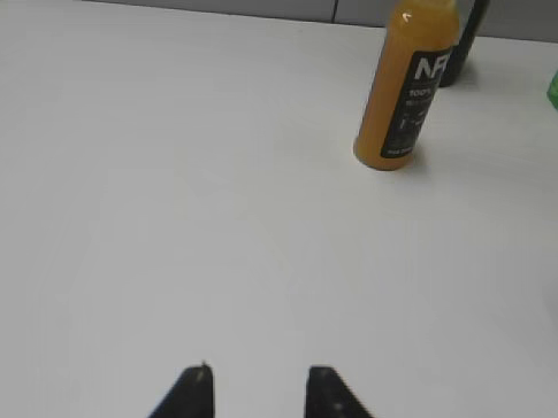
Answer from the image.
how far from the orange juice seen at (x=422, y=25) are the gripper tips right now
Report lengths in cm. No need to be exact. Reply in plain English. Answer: Around 35 centimeters to the orange juice.
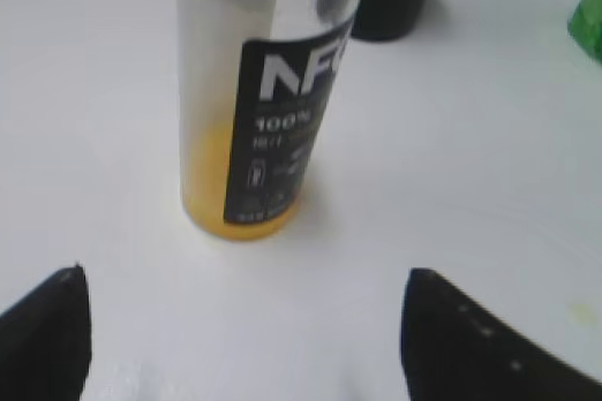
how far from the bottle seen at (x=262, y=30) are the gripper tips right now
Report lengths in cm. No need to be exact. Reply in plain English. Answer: Around 7 centimeters to the bottle seen at (x=262, y=30).
